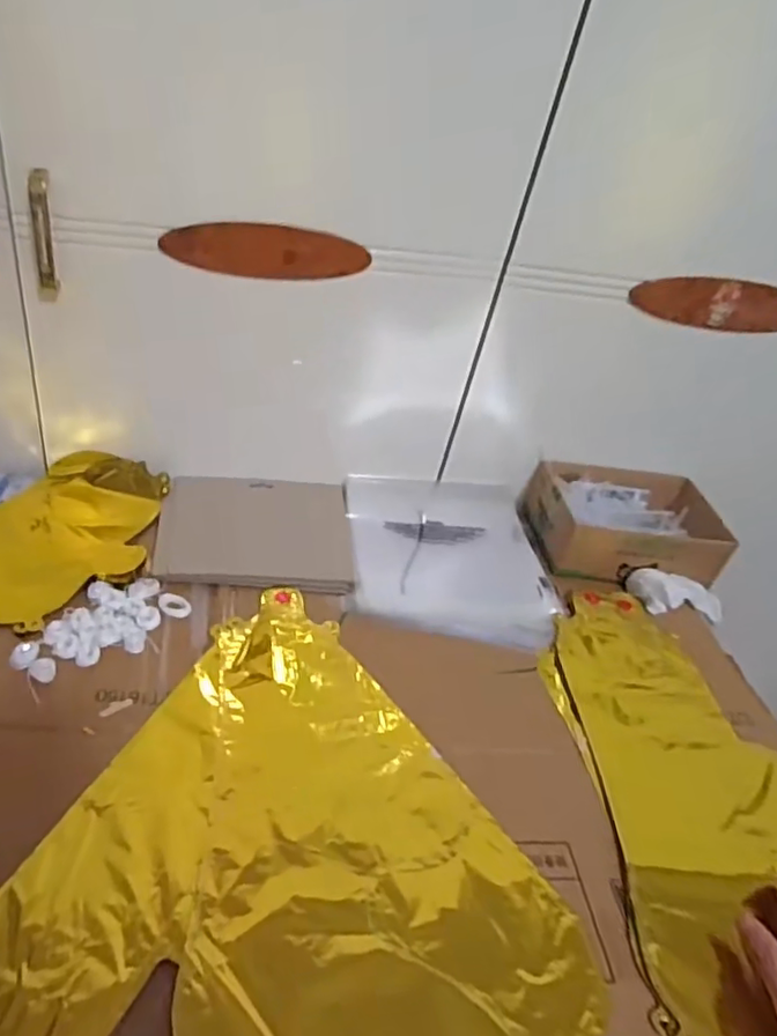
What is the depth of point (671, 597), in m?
0.716
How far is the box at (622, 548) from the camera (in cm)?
77.5
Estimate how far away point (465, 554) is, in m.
0.721
